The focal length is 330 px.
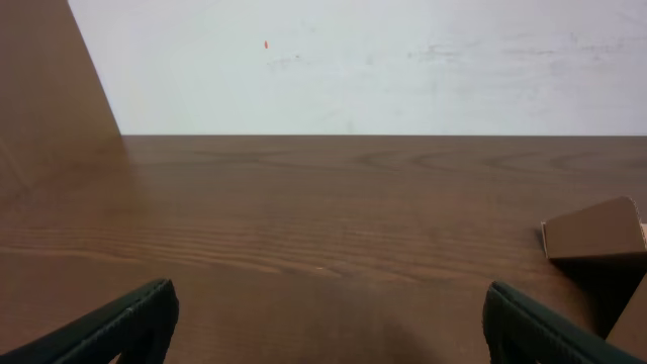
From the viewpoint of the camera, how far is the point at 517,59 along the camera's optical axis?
499 millimetres

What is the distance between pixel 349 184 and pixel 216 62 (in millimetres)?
330

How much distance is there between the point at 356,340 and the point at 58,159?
60.4cm

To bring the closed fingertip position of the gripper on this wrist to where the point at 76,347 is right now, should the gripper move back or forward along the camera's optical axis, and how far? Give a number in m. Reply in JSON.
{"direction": "back", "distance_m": 0.035}

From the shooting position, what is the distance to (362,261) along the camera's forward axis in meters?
0.34

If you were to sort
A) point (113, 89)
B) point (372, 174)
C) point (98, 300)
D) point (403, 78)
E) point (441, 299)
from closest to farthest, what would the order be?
point (441, 299), point (98, 300), point (372, 174), point (403, 78), point (113, 89)

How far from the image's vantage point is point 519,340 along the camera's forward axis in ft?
0.25

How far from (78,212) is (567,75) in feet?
2.44

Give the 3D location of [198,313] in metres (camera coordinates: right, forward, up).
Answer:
(-0.115, 0.295, -0.119)

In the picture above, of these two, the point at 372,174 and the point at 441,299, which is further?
the point at 372,174

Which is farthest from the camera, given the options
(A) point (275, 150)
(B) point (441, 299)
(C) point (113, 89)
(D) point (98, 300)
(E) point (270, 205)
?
(C) point (113, 89)

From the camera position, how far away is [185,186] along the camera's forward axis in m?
0.49

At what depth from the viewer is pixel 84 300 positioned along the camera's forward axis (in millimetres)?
316

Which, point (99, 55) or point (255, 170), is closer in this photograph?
point (255, 170)

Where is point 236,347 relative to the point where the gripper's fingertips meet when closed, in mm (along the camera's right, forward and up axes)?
(-72, 170, -100)

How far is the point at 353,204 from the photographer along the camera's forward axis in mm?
426

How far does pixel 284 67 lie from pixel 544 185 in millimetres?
434

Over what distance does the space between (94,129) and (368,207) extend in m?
0.56

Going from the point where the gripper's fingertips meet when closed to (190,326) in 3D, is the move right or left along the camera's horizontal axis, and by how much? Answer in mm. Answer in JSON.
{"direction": "left", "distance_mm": 117}

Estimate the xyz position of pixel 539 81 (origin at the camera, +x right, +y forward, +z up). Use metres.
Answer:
(0.335, 0.510, 0.159)

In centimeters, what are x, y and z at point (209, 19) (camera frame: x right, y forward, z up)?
(-19.3, 54.2, 27.1)

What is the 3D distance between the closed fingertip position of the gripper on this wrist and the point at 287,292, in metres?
0.23

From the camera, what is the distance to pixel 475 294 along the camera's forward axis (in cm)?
29.4

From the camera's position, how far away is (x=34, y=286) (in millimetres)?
336

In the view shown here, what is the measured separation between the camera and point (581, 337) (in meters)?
0.06

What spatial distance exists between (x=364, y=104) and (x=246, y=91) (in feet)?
0.71

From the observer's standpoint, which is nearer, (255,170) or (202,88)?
(255,170)
